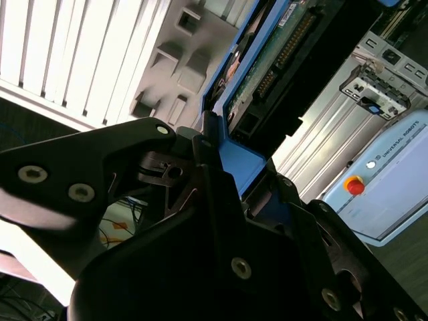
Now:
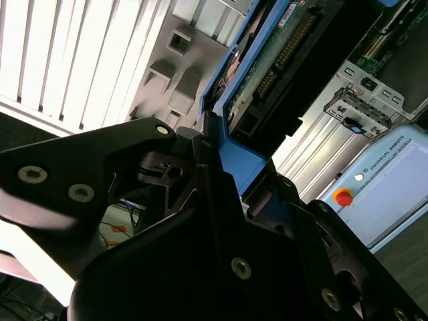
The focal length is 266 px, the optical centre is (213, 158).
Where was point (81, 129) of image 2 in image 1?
[84, 116]
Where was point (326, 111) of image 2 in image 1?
[342, 90]
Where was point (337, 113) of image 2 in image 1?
[354, 92]
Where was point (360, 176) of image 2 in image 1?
[373, 164]
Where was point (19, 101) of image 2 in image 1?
[21, 87]
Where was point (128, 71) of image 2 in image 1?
[134, 54]
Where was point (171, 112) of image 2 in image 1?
[178, 96]
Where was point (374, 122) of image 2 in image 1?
[392, 101]
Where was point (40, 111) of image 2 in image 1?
[42, 96]
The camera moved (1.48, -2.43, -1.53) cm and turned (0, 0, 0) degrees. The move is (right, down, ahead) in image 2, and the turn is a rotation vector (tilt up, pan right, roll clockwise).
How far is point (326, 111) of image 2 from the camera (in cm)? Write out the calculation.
Same point in image 1: (342, 90)
Lens distortion: small
Without the rotation = (342, 90) rotated by (0, 0, 0) degrees = (342, 90)
Shift in y = 90 − 111 = -21 px
Pixels from centre = 90 − 158 = -68 px
Depth = (focal length × move down − pixels from centre × move ahead) ÷ shift = (266 × (-2.43) − (-68) × (-1.53)) ÷ (-21) = (-646.38 − 104.04) ÷ (-21) = -750.42 ÷ (-21) = 35.7 cm
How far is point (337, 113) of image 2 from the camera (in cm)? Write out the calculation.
Same point in image 1: (354, 92)
Lens distortion: small
Without the rotation = (354, 92) rotated by (0, 0, 0) degrees = (354, 92)
Shift in y = 92 − 113 = -21 px
Pixels from centre = 92 − 158 = -66 px
Depth = (focal length × move down − pixels from centre × move ahead) ÷ shift = (266 × (-2.43) − (-66) × (-1.53)) ÷ (-21) = (-646.38 − 100.98) ÷ (-21) = -747.36 ÷ (-21) = 35.6 cm
